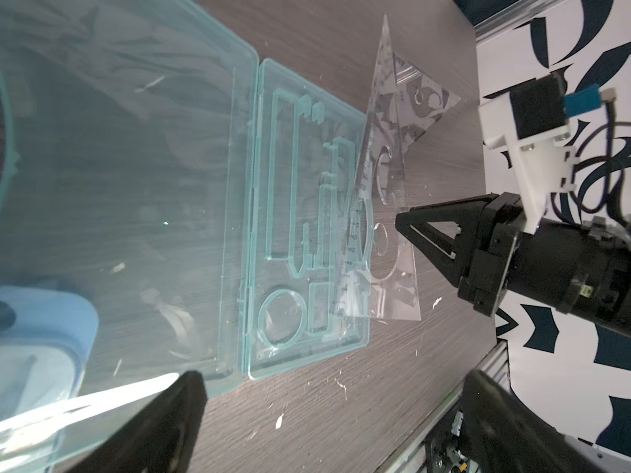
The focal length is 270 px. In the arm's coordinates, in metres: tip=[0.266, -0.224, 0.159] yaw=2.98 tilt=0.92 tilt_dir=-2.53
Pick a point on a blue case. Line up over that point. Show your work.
Blue case: at (17, 328)
Spot straight below the gripper: (191, 328)
Error right in the image ≈ -0.086 m
Error up in the image ≈ 0.011 m
Image right, in the arm's axes = (cos(yaw), sin(yaw)) = (cos(2.98), sin(2.98)) = (-0.987, 0.161)
Image up, in the arm's axes = (-sin(yaw), cos(yaw)) = (-0.161, -0.987)
Move = error right × image right + error up × image up = -0.086 × (-0.987, 0.161) + 0.011 × (-0.161, -0.987) = (0.083, -0.025) m
New position = tip + move = (0.266, -0.224) + (0.083, -0.025) = (0.349, -0.249) m
Distance to move = √(0.083² + (-0.025)²) = 0.087 m
Already lined up (within 0.02 m)? 0.087 ≥ 0.02, so no
